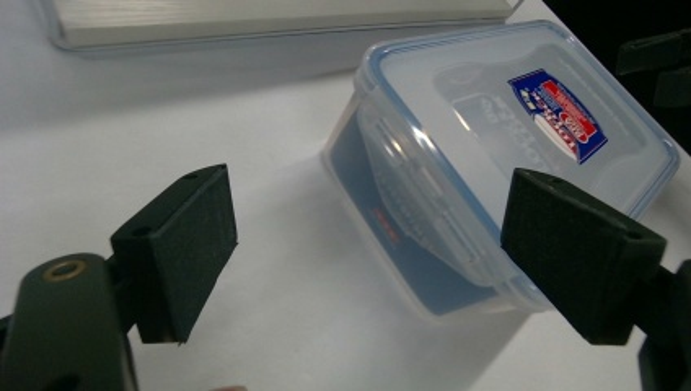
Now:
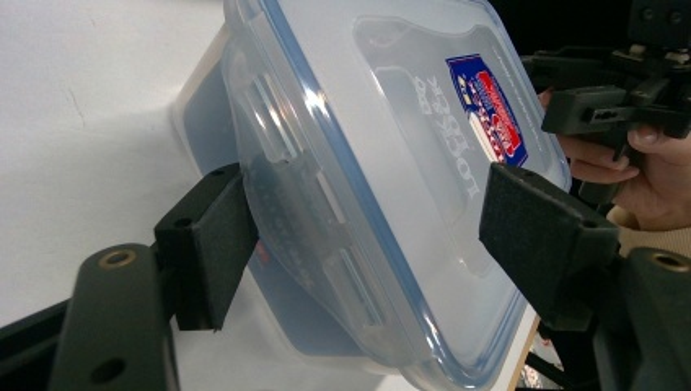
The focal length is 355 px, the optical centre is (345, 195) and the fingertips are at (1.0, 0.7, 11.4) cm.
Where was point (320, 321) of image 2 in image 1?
[444, 278]
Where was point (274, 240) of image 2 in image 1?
[400, 222]
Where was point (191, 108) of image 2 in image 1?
[335, 149]
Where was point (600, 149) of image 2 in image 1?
out of view
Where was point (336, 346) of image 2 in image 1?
[462, 299]
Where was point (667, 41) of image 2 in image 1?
out of view
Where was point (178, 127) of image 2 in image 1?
[327, 165]
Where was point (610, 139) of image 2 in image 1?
out of view
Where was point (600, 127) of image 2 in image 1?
out of view
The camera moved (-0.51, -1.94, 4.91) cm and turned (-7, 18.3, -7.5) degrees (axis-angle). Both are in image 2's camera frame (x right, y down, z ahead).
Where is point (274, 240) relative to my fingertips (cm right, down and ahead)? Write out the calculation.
In image 1: (400, 222)
Lens distortion: small
Corrected for the turn = (400, 222) rotated by (7, -18.3, 7.5) degrees = (285, 178)
Parallax in y = 178 - 240 = -62 px
Pixels from centre = 178 - 195 = -17 px
Depth = (focal length × move down - pixels from centre × move ahead) / parallax = (355 × (-1.94) - (-17) × 4.91) / (-62) = (-688.7 - (-83.47)) / (-62) = -605.23 / (-62) = 9.8 cm
Right of the camera = (x - centre x) × depth / focal length = (274 - 345) × 9.8 / 355 = -2.0 cm
Down from the camera = (y - centre y) × depth / focal length = (240 - 195) × 9.8 / 355 = 1.2 cm
From the fingertips = (right, down, depth) - fingertips = (-2.0, 1.2, 9.8) - (1.0, 0.7, 11.4) = (-3.0, 0.5, -1.6) cm
If I closed now, would that point be between the fingertips? maybe
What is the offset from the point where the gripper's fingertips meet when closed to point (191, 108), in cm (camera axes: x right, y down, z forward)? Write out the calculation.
In image 1: (335, 149)
Lens distortion: small
Corrected for the turn = (335, 149) rotated by (7, -18.3, 7.5) degrees = (225, 91)
Parallax in x = 225 - 191 = 34 px
Pixels from centre = 225 - 345 = -120 px
Depth = (focal length × move right - pixels from centre × move ahead) / parallax = (355 × (-0.51) - (-120) × 4.91) / 34 = (-181.05 - (-589.2)) / 34 = 408.15 / 34 = 12.0 cm
Right of the camera = (x - centre x) × depth / focal length = (191 - 345) × 12.0 / 355 = -5.2 cm
Down from the camera = (y - centre y) × depth / focal length = (108 - 195) × 12.0 / 355 = -2.9 cm
From the fingertips = (right, down, depth) - fingertips = (-5.2, -2.9, 12.0) - (1.0, 0.7, 11.4) = (-6.2, -3.6, 0.6) cm
If I closed now, would that point be between the fingertips? no
